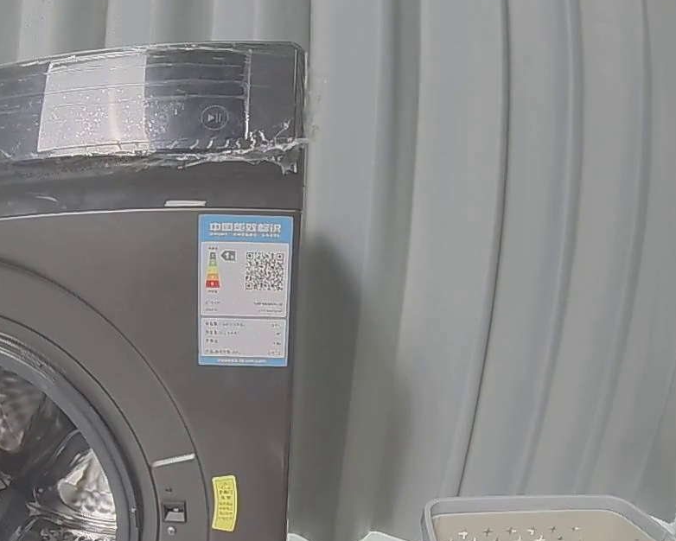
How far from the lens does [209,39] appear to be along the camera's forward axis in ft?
2.890

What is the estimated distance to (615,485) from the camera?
1.047 metres

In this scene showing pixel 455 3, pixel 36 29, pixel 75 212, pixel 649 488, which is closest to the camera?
pixel 75 212

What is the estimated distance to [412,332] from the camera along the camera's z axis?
99.4 cm

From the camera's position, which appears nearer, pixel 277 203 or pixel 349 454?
pixel 277 203

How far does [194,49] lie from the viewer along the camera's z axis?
1.042 ft

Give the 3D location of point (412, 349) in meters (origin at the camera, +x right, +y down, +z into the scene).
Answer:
(0.168, 0.171, 0.993)

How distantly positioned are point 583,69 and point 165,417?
3.537 ft

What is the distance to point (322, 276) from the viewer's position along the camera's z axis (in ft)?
3.052

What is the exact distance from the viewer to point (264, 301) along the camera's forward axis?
330mm

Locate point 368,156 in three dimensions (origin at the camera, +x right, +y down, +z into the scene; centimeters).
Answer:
(6.0, -21.8, 88.2)

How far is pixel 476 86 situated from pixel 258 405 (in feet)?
2.762

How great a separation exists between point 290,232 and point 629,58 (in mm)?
1031

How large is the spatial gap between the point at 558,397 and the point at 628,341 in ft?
0.757

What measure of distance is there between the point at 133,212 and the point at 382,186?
637 mm

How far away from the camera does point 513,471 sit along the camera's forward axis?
98.1 cm

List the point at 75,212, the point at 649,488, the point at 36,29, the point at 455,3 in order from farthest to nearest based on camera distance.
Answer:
the point at 649,488 → the point at 455,3 → the point at 36,29 → the point at 75,212

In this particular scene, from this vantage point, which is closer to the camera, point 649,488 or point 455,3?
point 455,3

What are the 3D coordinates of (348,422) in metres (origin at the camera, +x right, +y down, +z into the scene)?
(0.027, 0.312, 0.899)

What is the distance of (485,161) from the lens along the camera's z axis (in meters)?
0.925

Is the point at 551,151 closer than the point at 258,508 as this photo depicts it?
No

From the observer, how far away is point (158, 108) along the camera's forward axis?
0.308 m

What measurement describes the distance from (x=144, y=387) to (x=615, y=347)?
3.465 ft
